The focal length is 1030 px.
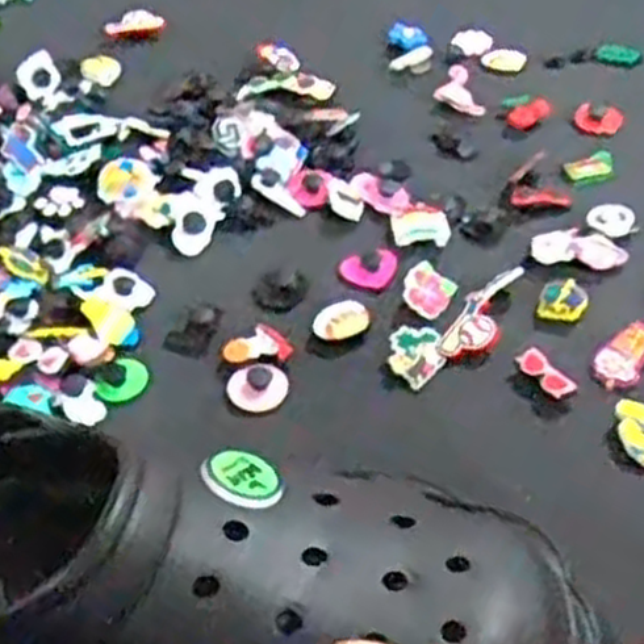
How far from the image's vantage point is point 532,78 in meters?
0.633

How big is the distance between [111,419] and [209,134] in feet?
0.659

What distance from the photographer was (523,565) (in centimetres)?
32.3

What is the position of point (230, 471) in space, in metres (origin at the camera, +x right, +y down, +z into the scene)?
(-0.029, 0.048, 0.331)

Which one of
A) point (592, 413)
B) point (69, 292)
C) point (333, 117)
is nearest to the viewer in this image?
point (592, 413)

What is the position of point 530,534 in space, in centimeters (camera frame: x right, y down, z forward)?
(7.2, 7.3, 34.6)

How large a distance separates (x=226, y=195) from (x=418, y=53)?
0.169m

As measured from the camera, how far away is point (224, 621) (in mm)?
305

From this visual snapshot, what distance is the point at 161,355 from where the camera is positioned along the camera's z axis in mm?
493

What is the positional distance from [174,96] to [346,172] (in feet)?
0.405

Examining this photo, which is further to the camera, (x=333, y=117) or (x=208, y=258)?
(x=333, y=117)

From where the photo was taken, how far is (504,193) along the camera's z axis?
0.546m

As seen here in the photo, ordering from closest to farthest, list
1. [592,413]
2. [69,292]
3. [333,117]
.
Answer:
1. [592,413]
2. [69,292]
3. [333,117]

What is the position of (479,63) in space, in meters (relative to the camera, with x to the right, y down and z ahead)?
(0.097, -0.156, 0.639)

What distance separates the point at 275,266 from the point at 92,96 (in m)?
0.181

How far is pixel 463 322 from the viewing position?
0.481 meters

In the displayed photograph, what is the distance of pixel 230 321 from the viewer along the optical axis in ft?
1.642

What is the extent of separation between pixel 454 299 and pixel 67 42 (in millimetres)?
332

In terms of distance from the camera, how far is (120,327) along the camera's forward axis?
19.69 inches

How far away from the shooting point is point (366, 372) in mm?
477

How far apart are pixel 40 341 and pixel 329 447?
0.481ft

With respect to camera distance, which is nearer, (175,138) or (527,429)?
(527,429)
